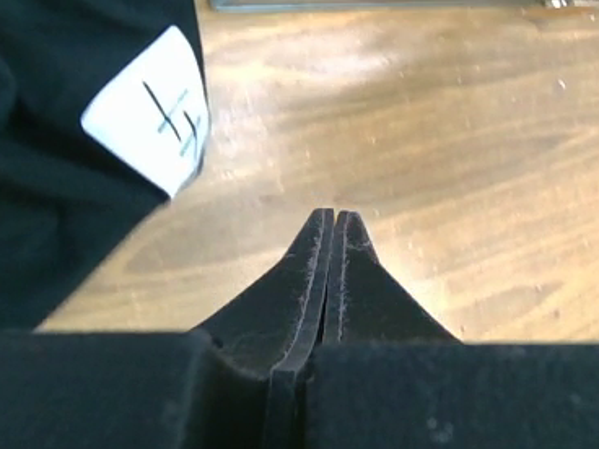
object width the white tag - 3.7 cm
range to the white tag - 20.1 cm
